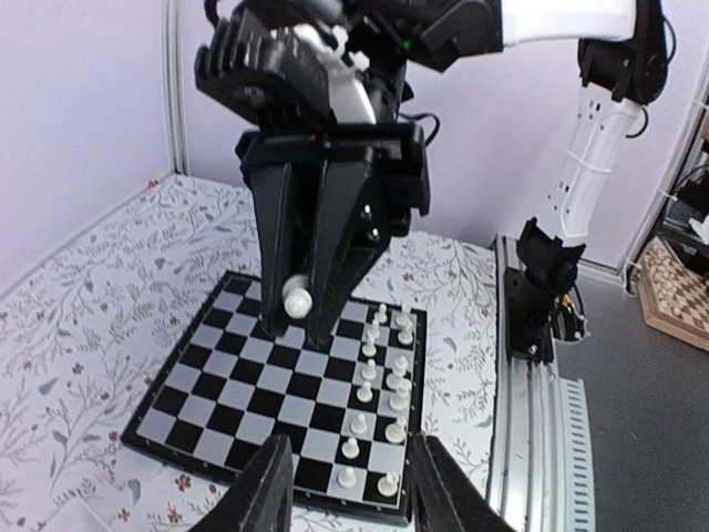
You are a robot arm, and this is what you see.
Please compute the straight-line distance between the point at 531,366 and the point at 121,151. I need it in cm.
Answer: roughly 80.9 centimeters
Which is at a greater distance from the camera, the point at 86,369 or the point at 578,246?
Answer: the point at 578,246
Check whether the distance from the camera to the point at 509,395 exceeds 21 centimeters. (Y/N)
Answer: Y
Tell me if the point at 235,419 is beyond 50 centimeters from the camera. (Y/N)
Answer: N
Which has more distance from the camera: the point at 577,143 or the point at 121,151?
Answer: the point at 121,151
